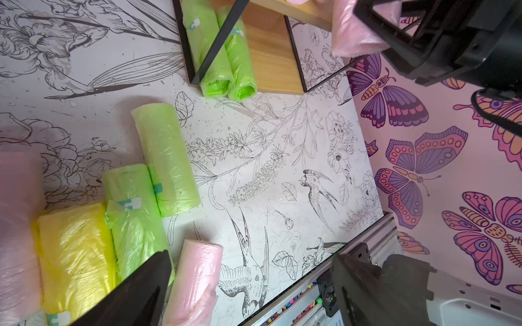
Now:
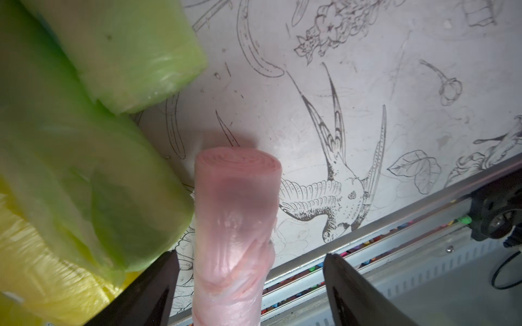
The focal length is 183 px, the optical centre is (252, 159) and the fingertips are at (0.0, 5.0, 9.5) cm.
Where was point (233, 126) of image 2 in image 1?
[199, 229]
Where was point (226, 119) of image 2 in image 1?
[197, 226]
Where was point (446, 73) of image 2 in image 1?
[285, 215]
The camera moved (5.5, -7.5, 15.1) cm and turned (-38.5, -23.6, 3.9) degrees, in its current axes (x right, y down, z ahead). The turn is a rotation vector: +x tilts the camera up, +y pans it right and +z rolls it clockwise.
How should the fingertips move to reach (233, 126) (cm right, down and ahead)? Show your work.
Same point in image 1: (199, 229)
Lens distortion: small
Corrected for the turn = (199, 229) rotated by (38.5, 23.6, -3.9) degrees = (279, 100)
Parallax in x = 279 - 233 = 46 px
Pixels from centre = 279 - 252 = 27 px
Depth = (focal length * move right - pixels from centre * move ahead) / parallax = (183 * 5.5 - 27 * 15.1) / 46 = (1006.5 - 407.7) / 46 = 598.8 / 46 = 13.0 cm
Right of the camera ~ -1.4 cm
Down from the camera ~ -2.2 cm
Offset = (right, down, depth) - fingertips = (-1.4, -2.2, 13.0) - (0.0, 5.0, 9.5) = (-1.4, -7.2, 3.5) cm
Between the fingers? no
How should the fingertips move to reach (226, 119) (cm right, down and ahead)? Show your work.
Same point in image 1: (197, 226)
Lens distortion: small
Corrected for the turn = (197, 226) rotated by (38.5, 23.6, -3.9) degrees = (277, 97)
Parallax in x = 277 - 226 = 51 px
Pixels from centre = 277 - 252 = 25 px
Depth = (focal length * move right - pixels from centre * move ahead) / parallax = (183 * 5.5 - 25 * 15.1) / 51 = (1006.5 - 377.5) / 51 = 629 / 51 = 12.3 cm
Right of the camera = (x - centre x) * depth / focal length = (226 - 252) * 12.3 / 183 = -1.7 cm
Down from the camera = (y - centre y) * depth / focal length = (119 - 159) * 12.3 / 183 = -2.7 cm
Offset = (right, down, depth) - fingertips = (-1.7, -2.7, 12.3) - (0.0, 5.0, 9.5) = (-1.7, -7.7, 2.8) cm
Between the fingers? no
